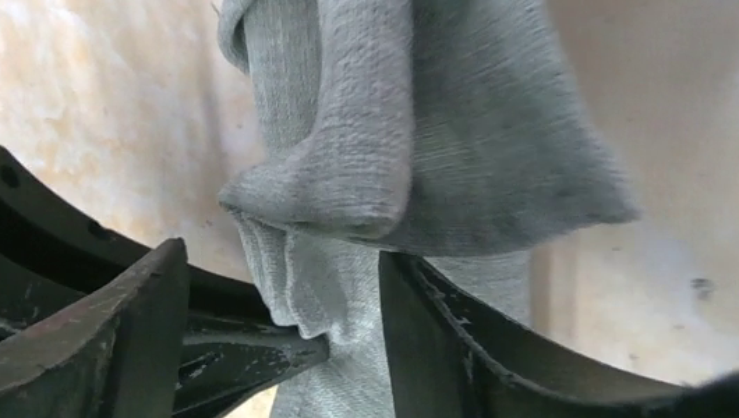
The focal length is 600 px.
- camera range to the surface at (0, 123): 12in.
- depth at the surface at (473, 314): 4in.
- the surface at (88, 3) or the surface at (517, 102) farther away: The surface at (88, 3).
